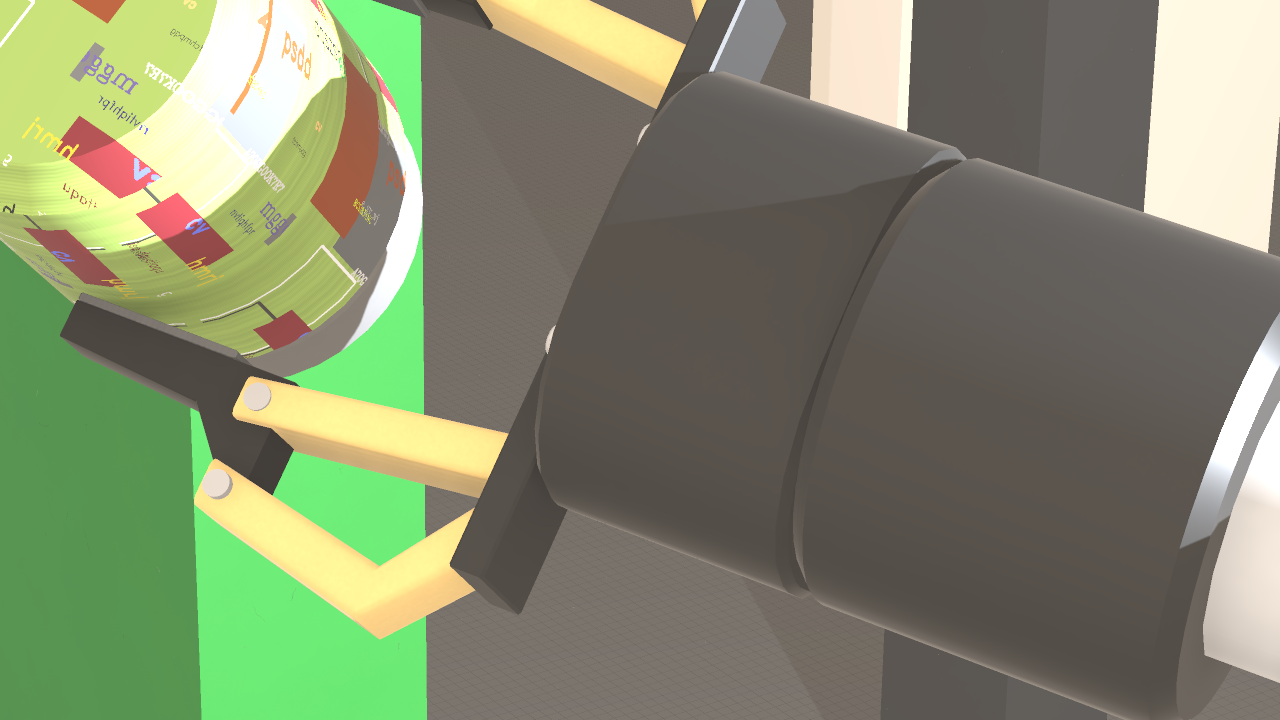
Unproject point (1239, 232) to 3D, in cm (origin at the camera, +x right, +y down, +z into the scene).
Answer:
(67.0, -14.3, 400.0)

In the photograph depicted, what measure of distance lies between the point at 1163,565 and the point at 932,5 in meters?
2.158

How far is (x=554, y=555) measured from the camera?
3339 millimetres

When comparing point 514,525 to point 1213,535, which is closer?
point 1213,535

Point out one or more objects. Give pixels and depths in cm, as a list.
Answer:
- jar [207, 168]: 54.1 cm

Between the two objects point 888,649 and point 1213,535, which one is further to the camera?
point 888,649

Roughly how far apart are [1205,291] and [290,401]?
0.474 ft

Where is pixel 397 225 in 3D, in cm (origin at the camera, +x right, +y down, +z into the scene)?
(-4.1, -2.3, 61.1)

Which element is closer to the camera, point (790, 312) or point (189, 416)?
point (790, 312)

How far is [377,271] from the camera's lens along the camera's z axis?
60.9 cm

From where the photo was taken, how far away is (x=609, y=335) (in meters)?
0.526

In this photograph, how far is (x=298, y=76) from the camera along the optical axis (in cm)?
55.4

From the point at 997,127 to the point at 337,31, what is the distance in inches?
80.29

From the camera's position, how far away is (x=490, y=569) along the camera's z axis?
0.538m

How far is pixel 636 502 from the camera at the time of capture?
0.534 meters

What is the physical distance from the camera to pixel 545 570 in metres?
3.309

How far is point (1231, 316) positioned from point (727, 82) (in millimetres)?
90

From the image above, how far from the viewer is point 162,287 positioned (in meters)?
0.568
